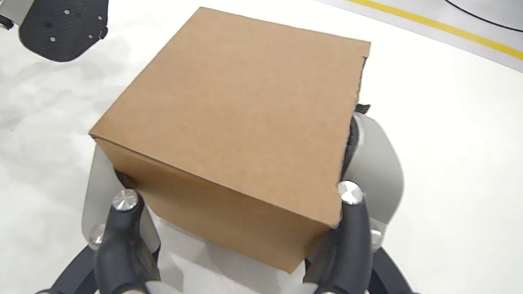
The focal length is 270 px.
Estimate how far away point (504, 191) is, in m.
0.169
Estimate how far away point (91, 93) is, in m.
0.229
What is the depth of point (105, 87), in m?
0.234
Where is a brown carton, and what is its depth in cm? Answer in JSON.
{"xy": [230, 135], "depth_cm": 8.4}
